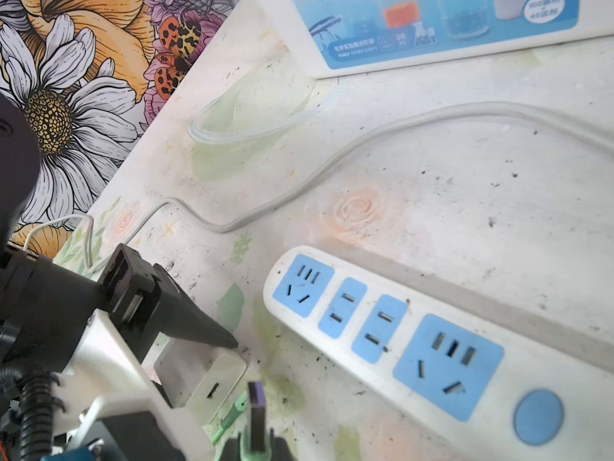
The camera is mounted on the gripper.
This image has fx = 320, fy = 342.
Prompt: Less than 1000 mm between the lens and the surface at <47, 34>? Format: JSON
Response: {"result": true}

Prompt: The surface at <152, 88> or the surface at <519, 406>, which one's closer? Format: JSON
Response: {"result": "surface at <519, 406>"}

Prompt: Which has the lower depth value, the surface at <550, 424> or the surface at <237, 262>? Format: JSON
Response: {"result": "surface at <550, 424>"}

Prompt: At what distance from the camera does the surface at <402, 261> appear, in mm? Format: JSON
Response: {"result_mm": 222}

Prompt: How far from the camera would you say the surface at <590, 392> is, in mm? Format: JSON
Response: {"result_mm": 130}

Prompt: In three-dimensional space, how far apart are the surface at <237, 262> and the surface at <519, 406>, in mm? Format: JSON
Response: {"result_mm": 223}

